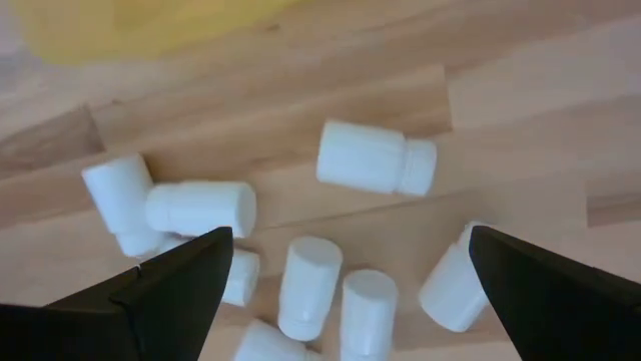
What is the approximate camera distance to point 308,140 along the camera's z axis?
0.772 feet

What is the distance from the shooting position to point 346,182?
20.8 cm

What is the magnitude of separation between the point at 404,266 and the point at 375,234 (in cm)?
3.5

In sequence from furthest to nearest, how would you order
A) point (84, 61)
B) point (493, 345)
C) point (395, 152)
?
point (493, 345) → point (84, 61) → point (395, 152)

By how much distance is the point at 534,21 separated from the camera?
195mm

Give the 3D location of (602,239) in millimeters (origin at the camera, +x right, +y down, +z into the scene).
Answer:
(199, 40, 228)

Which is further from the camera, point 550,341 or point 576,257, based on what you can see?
point 576,257

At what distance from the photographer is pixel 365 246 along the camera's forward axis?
9.98 inches

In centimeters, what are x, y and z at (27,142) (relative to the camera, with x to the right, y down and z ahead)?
(-24.5, -3.3, 26.7)

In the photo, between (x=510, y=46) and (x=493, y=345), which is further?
(x=493, y=345)

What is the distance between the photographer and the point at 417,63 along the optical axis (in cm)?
21.1

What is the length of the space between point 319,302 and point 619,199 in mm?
217

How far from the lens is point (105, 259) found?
29.0 cm

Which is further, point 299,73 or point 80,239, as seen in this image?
point 80,239

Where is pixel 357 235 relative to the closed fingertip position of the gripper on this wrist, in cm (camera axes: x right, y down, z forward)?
(1.6, 2.2, 14.2)

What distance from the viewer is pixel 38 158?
270mm

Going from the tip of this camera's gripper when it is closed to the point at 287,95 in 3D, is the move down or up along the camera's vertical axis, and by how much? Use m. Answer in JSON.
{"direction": "up", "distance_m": 0.079}

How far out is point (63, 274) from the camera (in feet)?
0.993

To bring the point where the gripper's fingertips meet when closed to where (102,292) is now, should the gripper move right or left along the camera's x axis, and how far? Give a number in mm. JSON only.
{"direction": "left", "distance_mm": 53}

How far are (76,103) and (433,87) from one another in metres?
0.267

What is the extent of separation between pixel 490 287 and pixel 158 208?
0.211m

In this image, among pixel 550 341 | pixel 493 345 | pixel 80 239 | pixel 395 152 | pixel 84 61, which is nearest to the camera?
pixel 550 341

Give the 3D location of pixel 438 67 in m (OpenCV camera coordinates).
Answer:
(0.075, -0.074, 0.210)

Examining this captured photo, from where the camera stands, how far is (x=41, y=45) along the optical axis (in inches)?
9.47

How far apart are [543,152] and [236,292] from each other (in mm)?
234

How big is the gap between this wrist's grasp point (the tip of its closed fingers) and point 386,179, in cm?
9.8

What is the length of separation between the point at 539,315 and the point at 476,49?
0.584ft
